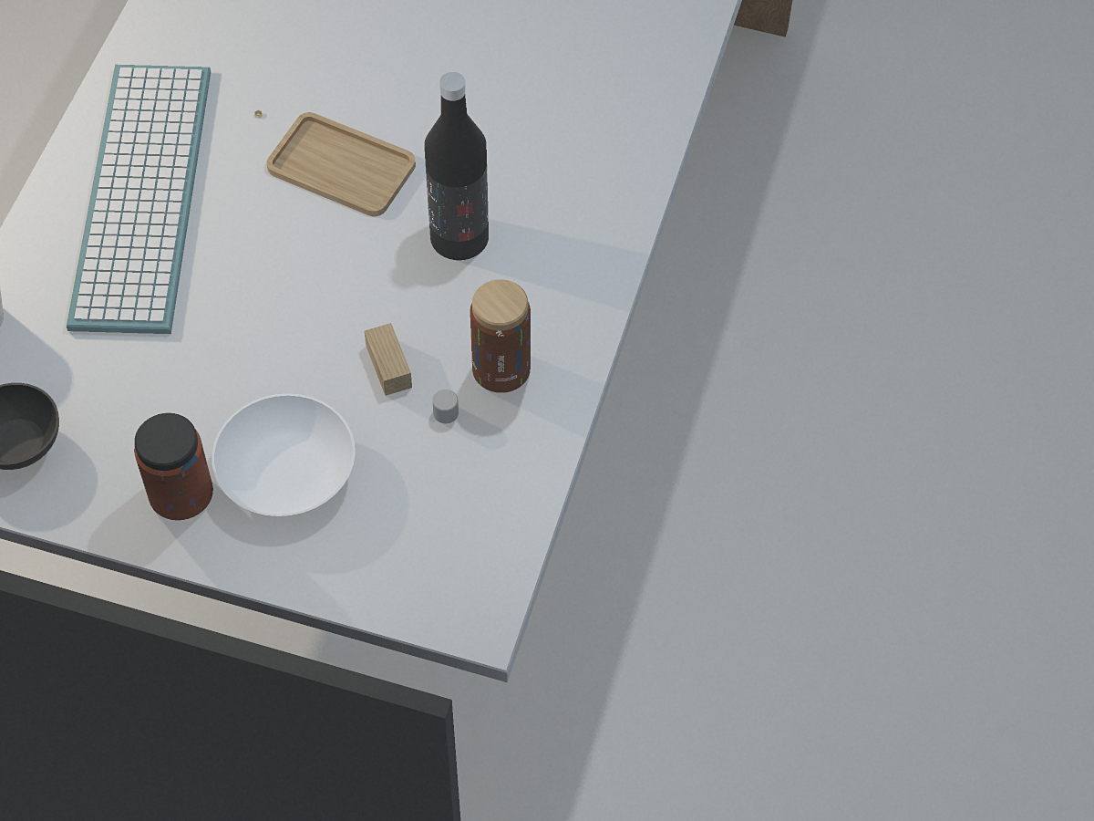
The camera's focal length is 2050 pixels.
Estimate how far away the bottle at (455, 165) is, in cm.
245.3
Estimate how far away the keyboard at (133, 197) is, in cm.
268.6
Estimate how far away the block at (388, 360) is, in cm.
263.1
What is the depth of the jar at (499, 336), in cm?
243.2
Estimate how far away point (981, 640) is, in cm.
303.9
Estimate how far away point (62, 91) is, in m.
3.591
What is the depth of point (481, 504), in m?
2.442
